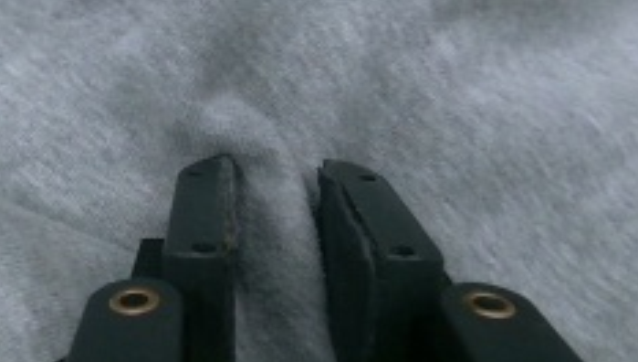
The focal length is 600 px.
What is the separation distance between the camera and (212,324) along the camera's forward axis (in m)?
0.078

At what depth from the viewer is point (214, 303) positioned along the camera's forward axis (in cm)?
7.8

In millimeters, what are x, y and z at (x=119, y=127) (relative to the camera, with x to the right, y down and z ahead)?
(-42, -11, 120)

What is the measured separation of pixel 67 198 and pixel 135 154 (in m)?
0.016

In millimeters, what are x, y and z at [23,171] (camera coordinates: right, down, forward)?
(-60, -2, 113)

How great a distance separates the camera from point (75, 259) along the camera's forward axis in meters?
0.104

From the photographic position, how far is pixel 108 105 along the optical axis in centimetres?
12.2

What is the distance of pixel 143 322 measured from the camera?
0.224 feet

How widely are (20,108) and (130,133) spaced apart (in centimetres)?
2.5

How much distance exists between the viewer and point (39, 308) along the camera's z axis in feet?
0.320

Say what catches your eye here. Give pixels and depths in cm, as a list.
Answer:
- grey fabric (58, 1): 13.3 cm

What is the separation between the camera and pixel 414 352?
8.4cm

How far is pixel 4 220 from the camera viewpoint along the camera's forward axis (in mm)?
107
